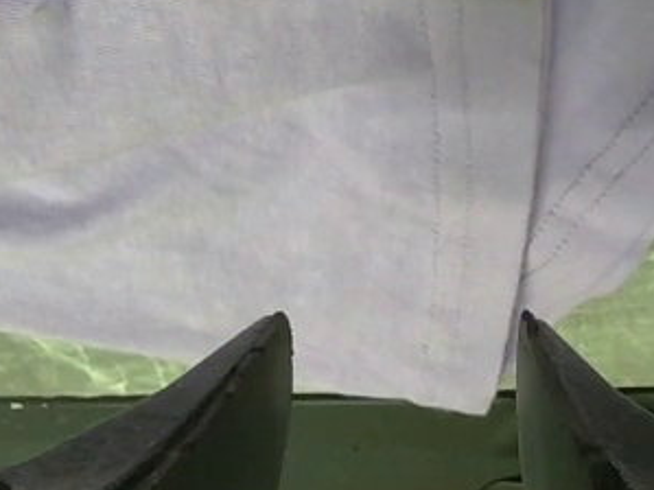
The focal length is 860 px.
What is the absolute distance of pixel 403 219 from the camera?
0.191 meters

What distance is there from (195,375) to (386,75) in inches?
2.81

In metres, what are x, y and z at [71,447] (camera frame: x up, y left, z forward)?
(-0.021, 0.027, 0.094)

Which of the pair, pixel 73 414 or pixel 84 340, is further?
pixel 73 414

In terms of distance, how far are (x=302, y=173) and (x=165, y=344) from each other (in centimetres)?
7.6

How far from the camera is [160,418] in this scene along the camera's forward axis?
99mm

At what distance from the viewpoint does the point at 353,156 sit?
0.182m

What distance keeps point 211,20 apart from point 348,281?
84 mm

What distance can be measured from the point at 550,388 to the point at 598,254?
9.3 cm

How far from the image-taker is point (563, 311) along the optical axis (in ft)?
0.717

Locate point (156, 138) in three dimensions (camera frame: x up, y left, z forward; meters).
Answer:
(0.020, 0.032, 0.167)

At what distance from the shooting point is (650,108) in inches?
6.03

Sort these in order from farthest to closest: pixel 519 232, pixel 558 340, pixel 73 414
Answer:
pixel 73 414
pixel 519 232
pixel 558 340

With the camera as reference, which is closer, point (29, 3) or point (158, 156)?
point (29, 3)

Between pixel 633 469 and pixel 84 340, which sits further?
pixel 84 340

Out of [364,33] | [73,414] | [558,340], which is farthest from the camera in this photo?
[73,414]

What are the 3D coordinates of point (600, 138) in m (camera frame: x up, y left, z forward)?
(0.021, -0.053, 0.163)

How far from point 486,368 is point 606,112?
0.093m

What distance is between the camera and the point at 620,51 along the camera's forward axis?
0.144 m

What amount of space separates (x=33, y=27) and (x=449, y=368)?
0.134 metres

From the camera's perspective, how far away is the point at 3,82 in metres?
0.159

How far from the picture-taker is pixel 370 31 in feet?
0.490

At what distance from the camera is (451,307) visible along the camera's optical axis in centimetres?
21.2
